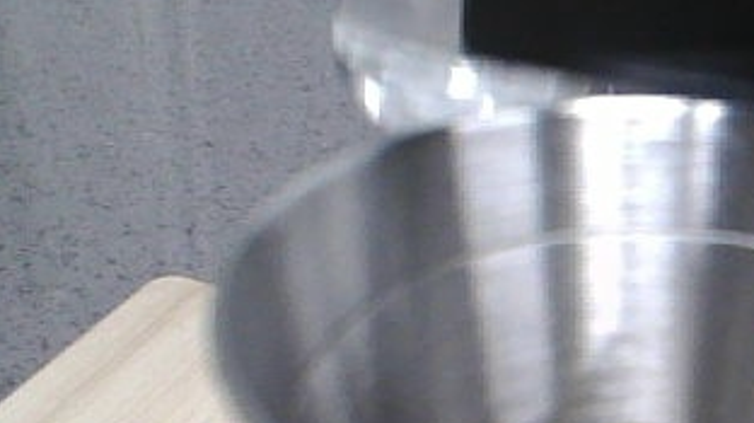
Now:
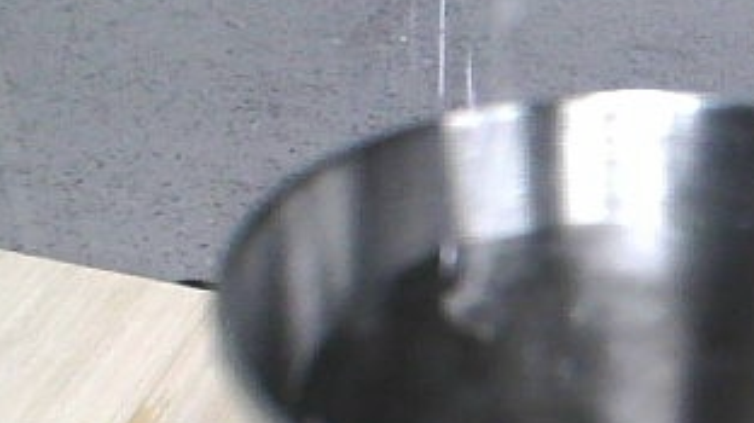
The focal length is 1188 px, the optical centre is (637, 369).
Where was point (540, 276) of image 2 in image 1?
moved
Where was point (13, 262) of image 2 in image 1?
hidden
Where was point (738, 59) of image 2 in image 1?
out of view
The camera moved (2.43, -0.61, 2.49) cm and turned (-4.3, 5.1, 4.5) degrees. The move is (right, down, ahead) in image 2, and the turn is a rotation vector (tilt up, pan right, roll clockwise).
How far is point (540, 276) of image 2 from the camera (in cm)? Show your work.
Match in image 1: it moved, so can't triangulate
Depth by eye ~ 12.1 cm
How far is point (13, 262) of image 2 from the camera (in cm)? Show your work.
Match in image 1: hidden, so can't triangulate
Depth by eye ~ 33.8 cm
